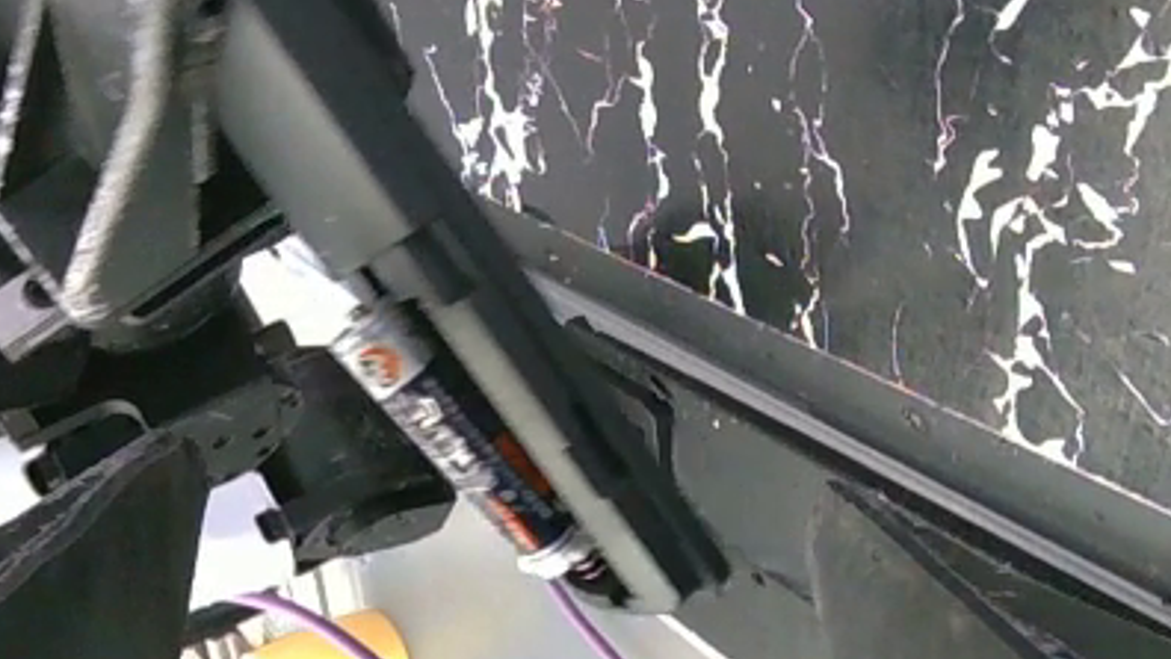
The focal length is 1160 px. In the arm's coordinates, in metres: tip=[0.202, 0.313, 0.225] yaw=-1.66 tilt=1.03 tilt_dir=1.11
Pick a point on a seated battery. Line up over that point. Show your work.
Seated battery: pixel (442, 421)
Spot straight below the gripper: (511, 507)
Offset right in the image: about -0.007 m
Offset up in the image: about 0.012 m
Image right, in the arm's axes = (cos(yaw), sin(yaw)) = (cos(-1.66), sin(-1.66)) = (-0.089, -0.996)
Image up, in the arm's axes = (-sin(yaw), cos(yaw)) = (0.996, -0.089)
Move = offset right * image right + offset up * image up = -0.007 * (-0.089, -0.996) + 0.012 * (0.996, -0.089) = (0.013, 0.006) m
Goal = tip + move = (0.202, 0.313) + (0.013, 0.006) = (0.215, 0.319) m
Distance to move = sqrt(0.013^2 + 0.006^2) = 0.014 m
Lined up to begin with (within 0.02 m)? 0.014 < 0.02, so yes
